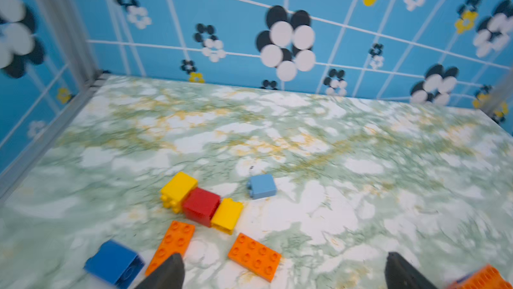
Q: After the wrist spins the camera half a turn around its viewing axis, where would the blue brick located at <117, 264> be relative to the yellow brick located at <226, 217>: left or right?
A: Right.
Q: Would it be false to say the blue brick located at <117, 264> is to the left of the yellow brick located at <226, 217> from the camera's view?
A: No.
